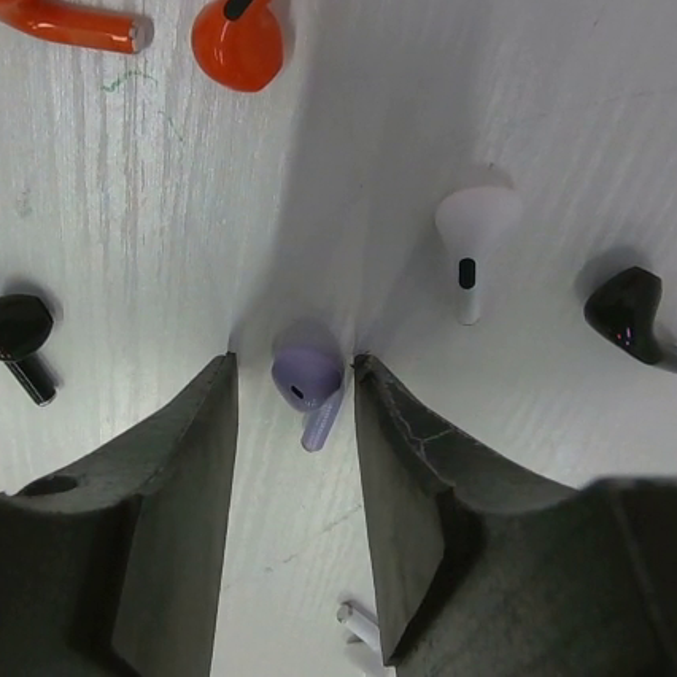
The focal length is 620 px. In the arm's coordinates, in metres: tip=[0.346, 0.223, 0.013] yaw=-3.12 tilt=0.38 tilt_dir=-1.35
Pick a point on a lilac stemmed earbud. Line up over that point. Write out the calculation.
Lilac stemmed earbud: at (309, 374)
Going straight down, the gripper lands at: (295, 367)
Gap right in the image: about 0.004 m
Gap up in the image: about 0.003 m
Image right, in the arm's axes = (cos(yaw), sin(yaw)) = (cos(-3.12), sin(-3.12)) = (-1.000, -0.022)
Image up, in the arm's axes = (-sin(yaw), cos(yaw)) = (0.022, -1.000)
Move = gap right * image right + gap up * image up = 0.004 * (-1.000, -0.022) + 0.003 * (0.022, -1.000) = (-0.004, -0.003) m
Goal = tip + move = (0.346, 0.223) + (-0.004, -0.003) = (0.342, 0.220) m
Length of the move = sqrt((-0.004)^2 + (-0.003)^2) = 0.005 m
Already lined up (within 0.02 m)? 0.005 < 0.02, so yes
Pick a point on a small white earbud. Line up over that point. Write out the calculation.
Small white earbud: at (474, 220)
Going straight down, the gripper lands at: (295, 367)
Gap right in the image: about 0.036 m
Gap up in the image: about 0.042 m
Image right, in the arm's axes = (cos(yaw), sin(yaw)) = (cos(-3.12), sin(-3.12)) = (-1.000, -0.022)
Image up, in the arm's axes = (-sin(yaw), cos(yaw)) = (0.022, -1.000)
Move = gap right * image right + gap up * image up = 0.036 * (-1.000, -0.022) + 0.042 * (0.022, -1.000) = (-0.035, -0.043) m
Goal = tip + move = (0.346, 0.223) + (-0.035, -0.043) = (0.311, 0.180) m
Length of the move = sqrt((-0.035)^2 + (-0.043)^2) = 0.055 m
Already lined up (within 0.02 m)? 0.055 >= 0.02, so no
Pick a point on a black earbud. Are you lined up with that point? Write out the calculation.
Black earbud: at (618, 310)
Going straight down, the gripper lands at: (295, 367)
Gap right in the image: about 0.069 m
Gap up in the image: about 0.024 m
Image right, in the arm's axes = (cos(yaw), sin(yaw)) = (cos(-3.12), sin(-3.12)) = (-1.000, -0.022)
Image up, in the arm's axes = (-sin(yaw), cos(yaw)) = (0.022, -1.000)
Move = gap right * image right + gap up * image up = 0.069 * (-1.000, -0.022) + 0.024 * (0.022, -1.000) = (-0.068, -0.026) m
Goal = tip + move = (0.346, 0.223) + (-0.068, -0.026) = (0.278, 0.197) m
Length of the move = sqrt((-0.068)^2 + (-0.026)^2) = 0.073 m
Lined up (within 0.02 m)? 0.073 >= 0.02, so no
